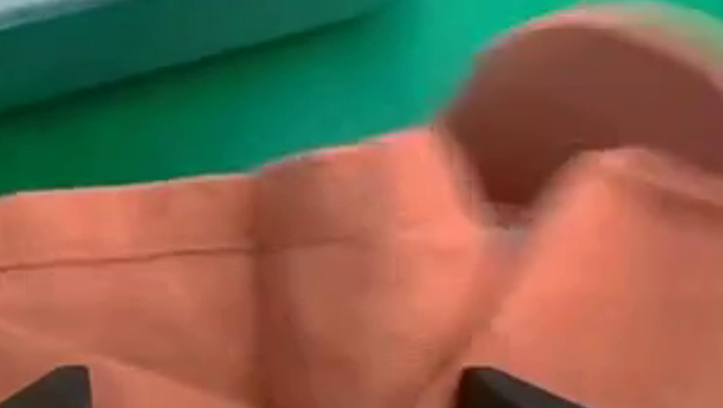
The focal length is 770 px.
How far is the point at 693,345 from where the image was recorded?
4.74 inches

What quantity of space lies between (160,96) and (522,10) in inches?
5.43

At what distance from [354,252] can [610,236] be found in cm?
3.9

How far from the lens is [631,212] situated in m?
0.126

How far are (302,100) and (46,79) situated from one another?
0.092 metres

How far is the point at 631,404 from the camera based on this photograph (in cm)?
11.4

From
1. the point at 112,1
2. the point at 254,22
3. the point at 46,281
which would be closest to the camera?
the point at 46,281

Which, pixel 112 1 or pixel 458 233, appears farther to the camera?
pixel 112 1

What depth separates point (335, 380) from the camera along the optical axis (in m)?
0.110

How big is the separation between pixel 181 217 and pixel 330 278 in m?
0.025

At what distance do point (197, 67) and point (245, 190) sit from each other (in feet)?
0.577

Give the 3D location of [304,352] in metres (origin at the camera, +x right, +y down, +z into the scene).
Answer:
(-0.009, 0.022, 0.112)

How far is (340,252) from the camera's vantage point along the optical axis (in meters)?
0.115

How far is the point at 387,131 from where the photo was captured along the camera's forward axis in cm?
28.5

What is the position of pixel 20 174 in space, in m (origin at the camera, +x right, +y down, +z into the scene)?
(-0.125, -0.012, 0.265)

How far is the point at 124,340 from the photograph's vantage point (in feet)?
0.364

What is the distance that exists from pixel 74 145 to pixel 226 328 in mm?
180

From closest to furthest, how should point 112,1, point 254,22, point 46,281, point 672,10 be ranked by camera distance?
point 46,281, point 112,1, point 254,22, point 672,10

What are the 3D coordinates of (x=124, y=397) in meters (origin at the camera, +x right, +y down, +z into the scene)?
(-0.034, 0.028, 0.105)

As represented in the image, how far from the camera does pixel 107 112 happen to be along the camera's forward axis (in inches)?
10.81

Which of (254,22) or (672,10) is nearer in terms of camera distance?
(254,22)

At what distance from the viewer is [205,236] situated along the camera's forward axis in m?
0.118

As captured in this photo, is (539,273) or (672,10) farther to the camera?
(672,10)
